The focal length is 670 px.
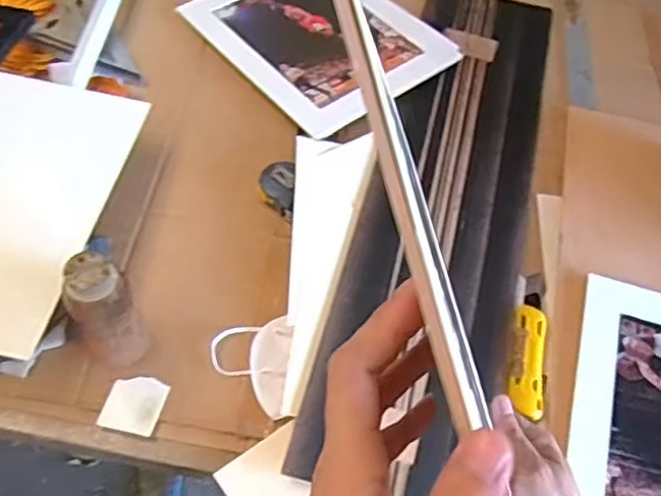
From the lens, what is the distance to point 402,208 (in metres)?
0.25

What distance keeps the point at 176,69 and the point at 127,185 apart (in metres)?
0.21

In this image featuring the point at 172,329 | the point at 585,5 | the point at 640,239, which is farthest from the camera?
the point at 585,5

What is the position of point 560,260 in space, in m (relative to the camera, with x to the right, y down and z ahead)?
(0.272, 0.015, 0.792)

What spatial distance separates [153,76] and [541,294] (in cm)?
59.9

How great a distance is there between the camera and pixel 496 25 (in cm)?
102.6

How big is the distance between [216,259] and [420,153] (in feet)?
0.99

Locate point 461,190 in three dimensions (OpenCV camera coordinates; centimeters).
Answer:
(16.4, -7.1, 84.2)

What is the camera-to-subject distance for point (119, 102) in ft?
2.79

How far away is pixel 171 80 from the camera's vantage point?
37.09 inches

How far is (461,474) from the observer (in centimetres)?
22.9

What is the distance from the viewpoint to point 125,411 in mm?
678

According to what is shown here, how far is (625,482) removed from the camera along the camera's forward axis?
0.65 m

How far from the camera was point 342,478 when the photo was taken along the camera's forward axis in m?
0.25

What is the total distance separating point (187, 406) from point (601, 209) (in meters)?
0.55

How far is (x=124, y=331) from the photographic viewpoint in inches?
26.02

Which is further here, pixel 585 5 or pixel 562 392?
pixel 585 5

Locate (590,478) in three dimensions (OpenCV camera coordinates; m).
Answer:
(0.257, 0.229, 0.657)

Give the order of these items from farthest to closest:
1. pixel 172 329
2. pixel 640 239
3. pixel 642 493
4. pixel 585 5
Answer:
pixel 585 5
pixel 640 239
pixel 172 329
pixel 642 493

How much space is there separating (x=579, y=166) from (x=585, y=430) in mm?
351

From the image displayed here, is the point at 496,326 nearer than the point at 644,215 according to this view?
Yes

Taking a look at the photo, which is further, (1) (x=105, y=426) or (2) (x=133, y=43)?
(2) (x=133, y=43)

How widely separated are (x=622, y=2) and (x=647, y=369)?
2.059ft
